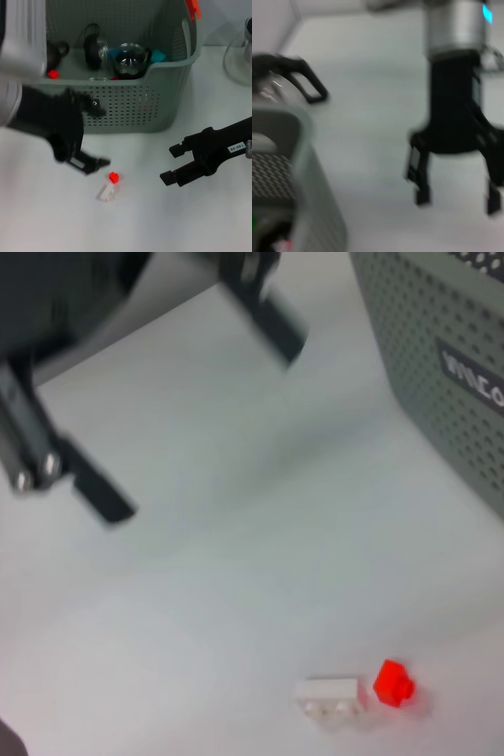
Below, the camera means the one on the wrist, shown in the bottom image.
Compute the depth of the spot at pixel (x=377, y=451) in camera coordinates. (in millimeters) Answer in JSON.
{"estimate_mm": 416}
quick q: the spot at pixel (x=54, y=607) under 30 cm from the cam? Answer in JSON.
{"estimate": false}
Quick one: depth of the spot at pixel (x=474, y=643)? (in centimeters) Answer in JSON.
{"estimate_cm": 30.5}
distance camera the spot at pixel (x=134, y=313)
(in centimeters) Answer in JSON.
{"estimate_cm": 71.4}
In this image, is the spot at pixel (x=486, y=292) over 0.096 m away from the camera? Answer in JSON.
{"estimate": true}
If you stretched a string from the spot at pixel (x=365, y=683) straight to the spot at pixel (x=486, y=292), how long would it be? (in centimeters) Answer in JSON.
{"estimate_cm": 18.5}
